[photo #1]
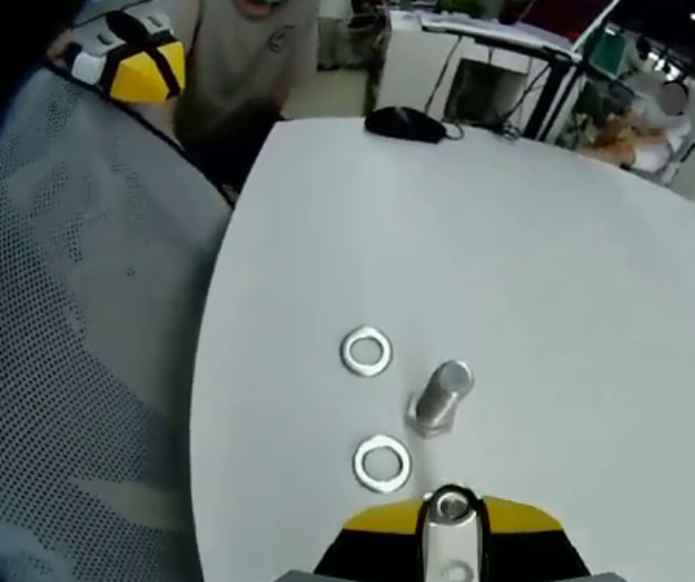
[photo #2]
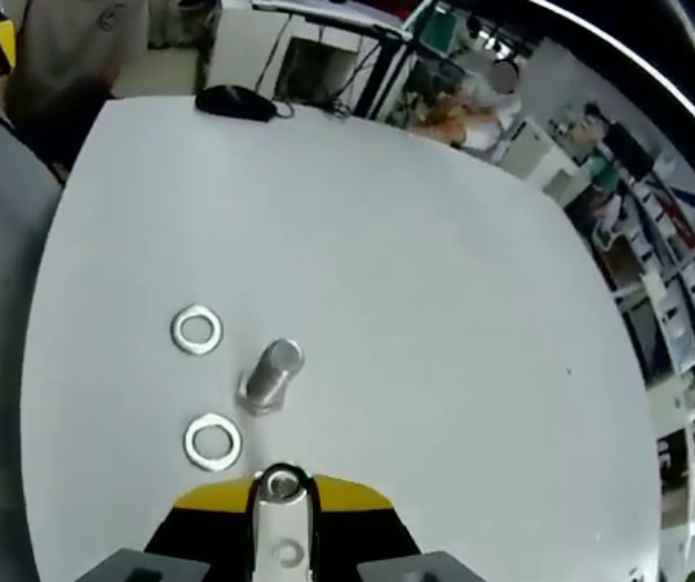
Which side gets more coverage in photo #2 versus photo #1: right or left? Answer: Right.
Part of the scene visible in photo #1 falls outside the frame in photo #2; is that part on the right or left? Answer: Left.
